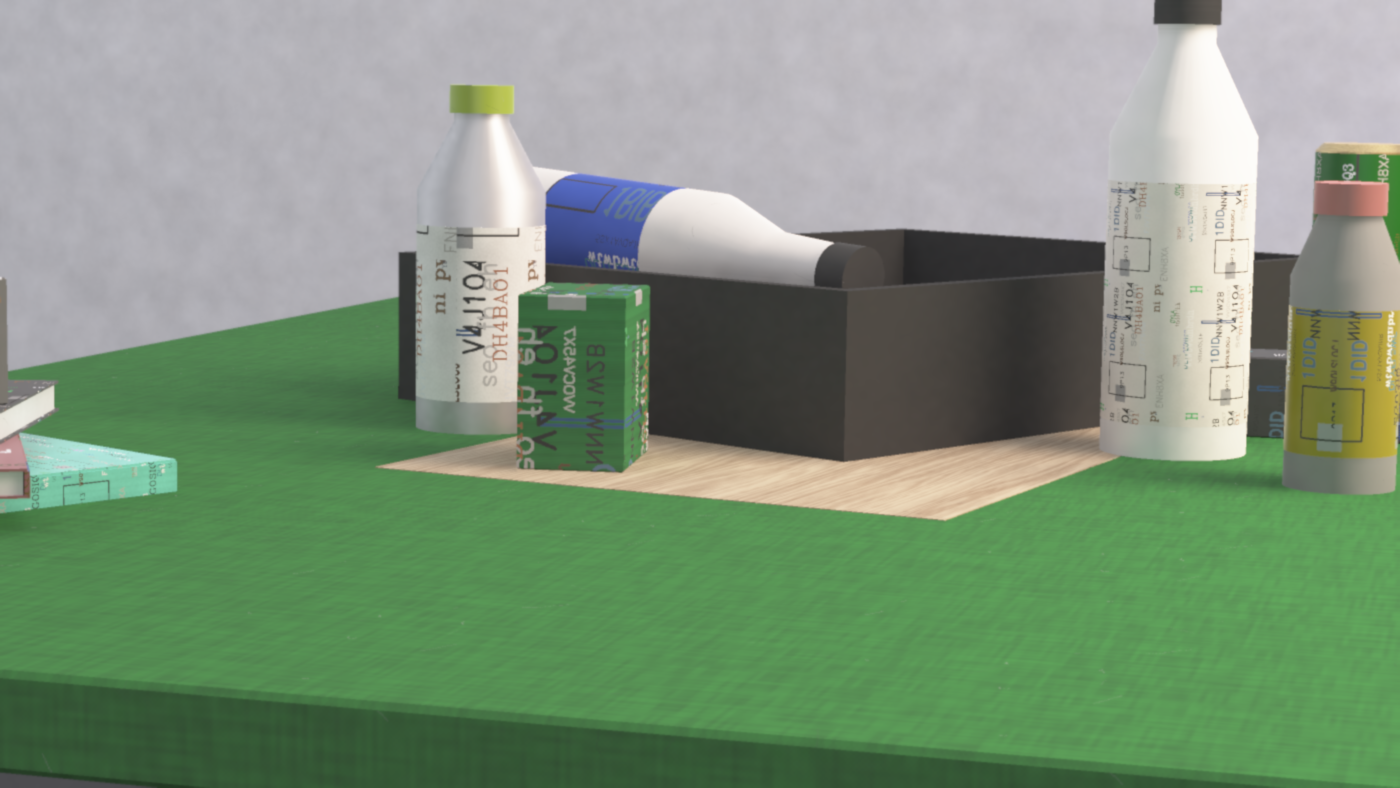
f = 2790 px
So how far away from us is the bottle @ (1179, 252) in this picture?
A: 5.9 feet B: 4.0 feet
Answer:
B
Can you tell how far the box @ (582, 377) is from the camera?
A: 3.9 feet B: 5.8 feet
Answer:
A
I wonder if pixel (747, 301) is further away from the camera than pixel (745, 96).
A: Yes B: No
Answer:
B
